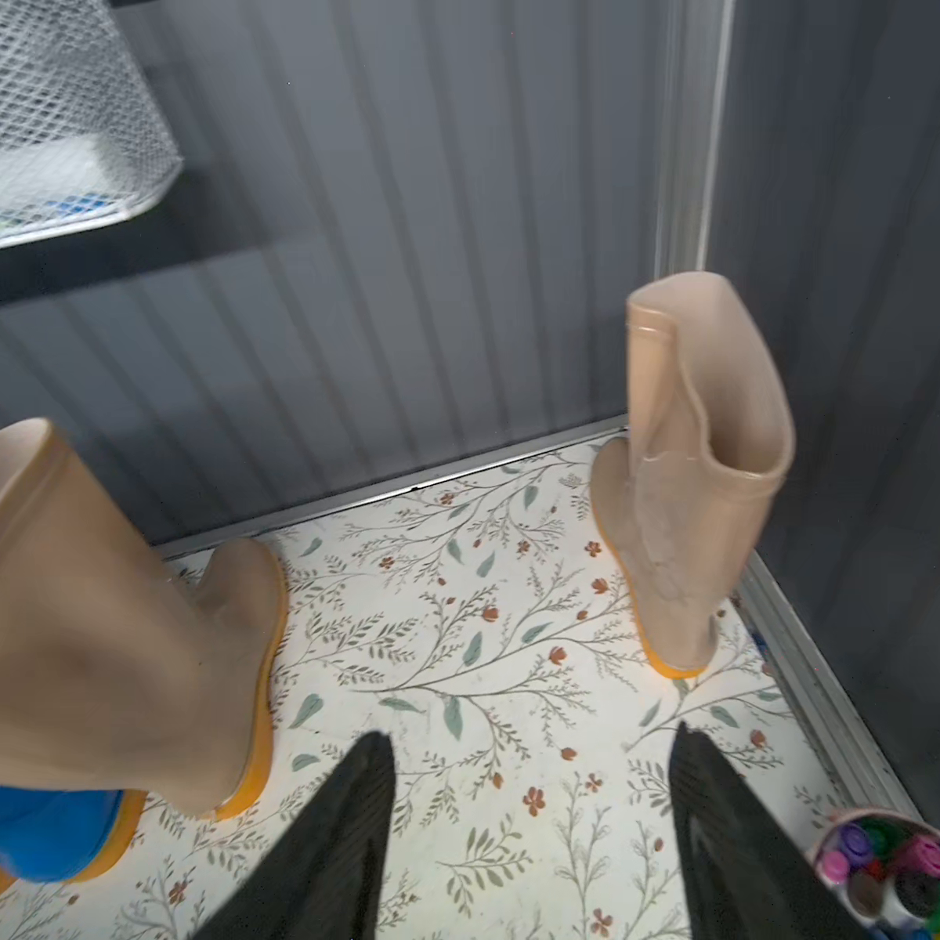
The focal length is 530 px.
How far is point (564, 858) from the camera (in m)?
0.368
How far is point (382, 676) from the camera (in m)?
0.471
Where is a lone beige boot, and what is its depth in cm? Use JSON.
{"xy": [696, 489], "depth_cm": 26.6}
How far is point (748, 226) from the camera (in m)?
0.427
